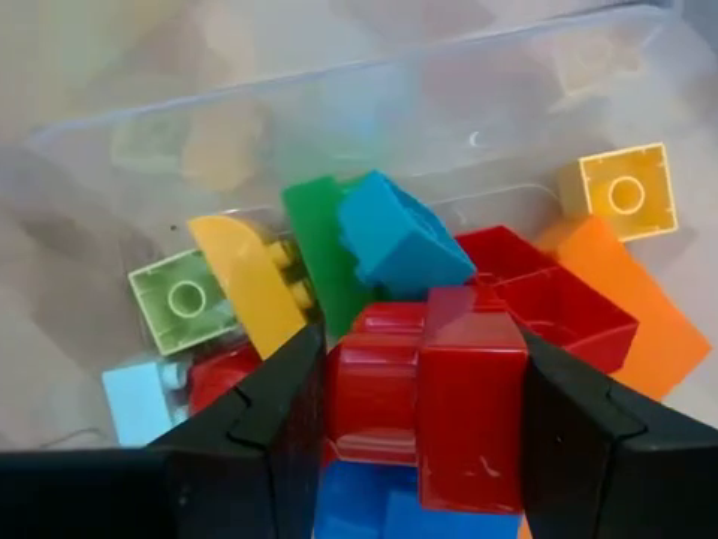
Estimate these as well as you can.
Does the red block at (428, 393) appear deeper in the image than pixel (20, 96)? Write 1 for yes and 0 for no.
0
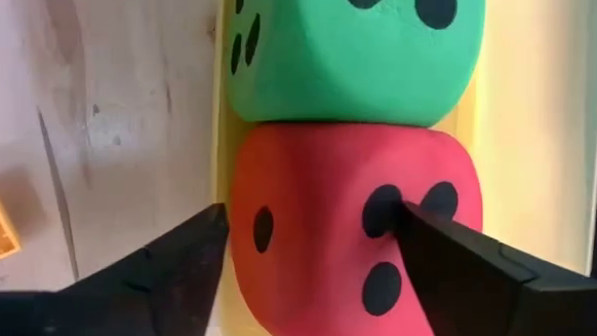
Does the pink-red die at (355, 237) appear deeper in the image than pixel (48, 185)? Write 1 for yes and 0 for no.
0
